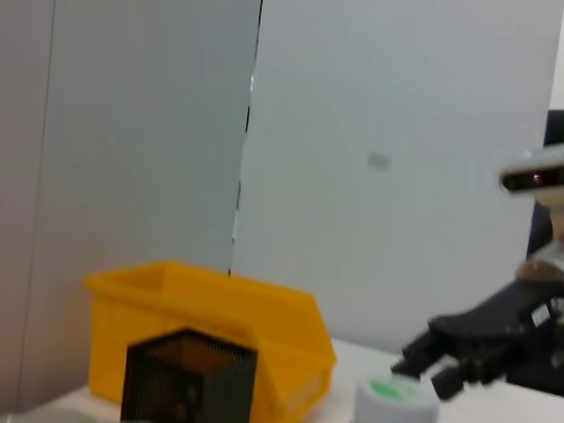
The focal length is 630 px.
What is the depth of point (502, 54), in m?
0.830
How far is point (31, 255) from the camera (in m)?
0.606
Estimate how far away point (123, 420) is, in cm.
46.7
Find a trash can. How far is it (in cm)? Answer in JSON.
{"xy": [212, 322], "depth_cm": 54.0}
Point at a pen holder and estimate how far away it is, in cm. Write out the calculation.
Position in the image: (186, 385)
Endpoints: (125, 376), (253, 391)
Span in pixels = √((253 - 125)² + (391 - 376)²) = 129 px
Actual span ≈ 9.6 cm
Distance from the camera = focal length · actual span / span in pixels = 630 · 9.6 / 129 = 46.9 cm
